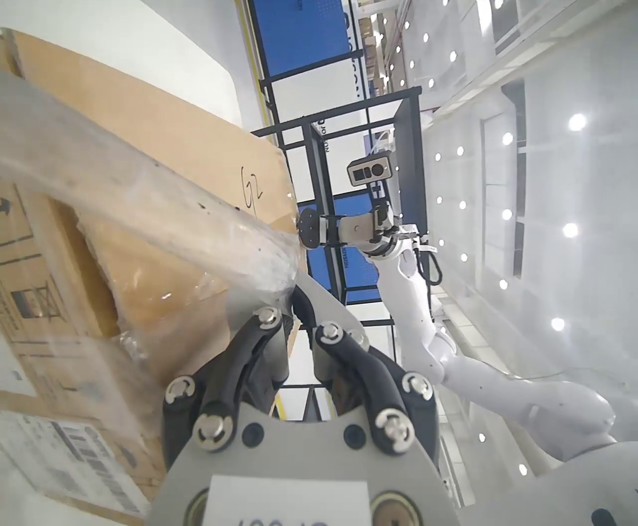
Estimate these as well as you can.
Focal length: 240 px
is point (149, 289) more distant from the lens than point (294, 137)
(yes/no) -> No
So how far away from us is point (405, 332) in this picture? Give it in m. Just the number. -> 0.53
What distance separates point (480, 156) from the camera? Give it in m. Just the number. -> 4.34
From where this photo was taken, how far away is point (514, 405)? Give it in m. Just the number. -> 0.44
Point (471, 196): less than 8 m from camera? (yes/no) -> Yes
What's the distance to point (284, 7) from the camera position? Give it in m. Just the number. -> 2.30
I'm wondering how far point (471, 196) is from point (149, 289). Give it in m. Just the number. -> 5.90
